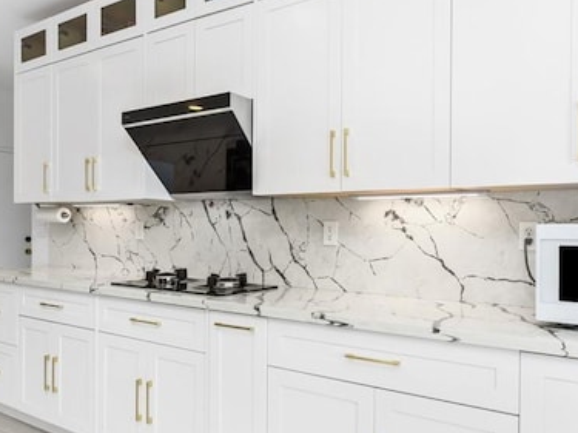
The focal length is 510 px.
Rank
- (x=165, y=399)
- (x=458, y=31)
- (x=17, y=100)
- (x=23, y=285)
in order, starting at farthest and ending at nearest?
(x=17, y=100), (x=23, y=285), (x=165, y=399), (x=458, y=31)

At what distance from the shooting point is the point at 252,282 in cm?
278

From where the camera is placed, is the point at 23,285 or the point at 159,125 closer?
the point at 159,125

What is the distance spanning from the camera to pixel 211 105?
7.43ft

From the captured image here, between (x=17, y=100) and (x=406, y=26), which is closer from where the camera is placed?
(x=406, y=26)

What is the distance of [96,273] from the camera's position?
11.4 feet

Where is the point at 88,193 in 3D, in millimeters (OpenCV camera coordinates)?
(-1208, -137, 3116)

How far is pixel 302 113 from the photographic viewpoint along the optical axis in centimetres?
220

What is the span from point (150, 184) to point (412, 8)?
1643 mm

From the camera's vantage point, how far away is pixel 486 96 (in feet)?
5.80

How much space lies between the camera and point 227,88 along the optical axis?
8.06ft

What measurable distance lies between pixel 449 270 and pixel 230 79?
1.33 m

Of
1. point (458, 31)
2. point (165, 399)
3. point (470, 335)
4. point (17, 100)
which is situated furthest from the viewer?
point (17, 100)

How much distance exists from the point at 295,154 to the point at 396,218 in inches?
21.6

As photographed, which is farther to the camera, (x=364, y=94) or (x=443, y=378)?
(x=364, y=94)

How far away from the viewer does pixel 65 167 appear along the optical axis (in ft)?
10.6

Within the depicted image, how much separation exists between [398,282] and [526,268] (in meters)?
0.54

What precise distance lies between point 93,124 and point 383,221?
1853 mm

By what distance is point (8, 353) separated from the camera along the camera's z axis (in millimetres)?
3108

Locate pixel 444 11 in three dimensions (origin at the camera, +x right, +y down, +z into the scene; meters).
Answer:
(0.56, -0.74, 1.86)

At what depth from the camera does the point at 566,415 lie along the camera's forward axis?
1.37 m

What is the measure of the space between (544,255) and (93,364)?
85.0 inches

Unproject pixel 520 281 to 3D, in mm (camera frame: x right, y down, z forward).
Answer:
(925, 259, 2012)
